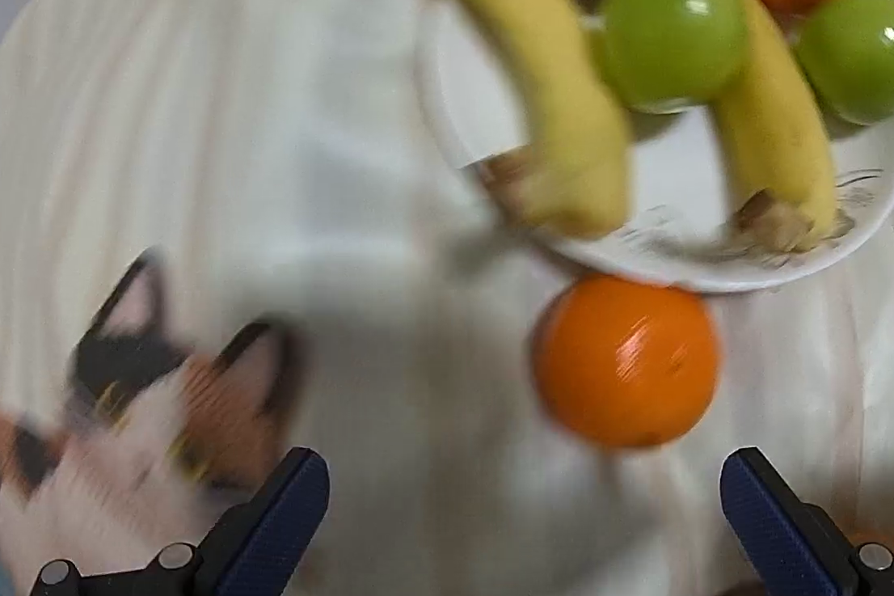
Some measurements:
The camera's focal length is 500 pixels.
Find the depth of the white plate located at (875, 212). Answer in a sentence.
=> The white plate located at (875, 212) is at a depth of 152 mm.
Tell me the width of the loose orange in the real world. Answer in a sentence.
=> A gripper closing on the loose orange needs an opening of about 60 mm.
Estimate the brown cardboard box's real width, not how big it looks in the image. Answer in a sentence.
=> This photo doesn't show any brown cardboard box.
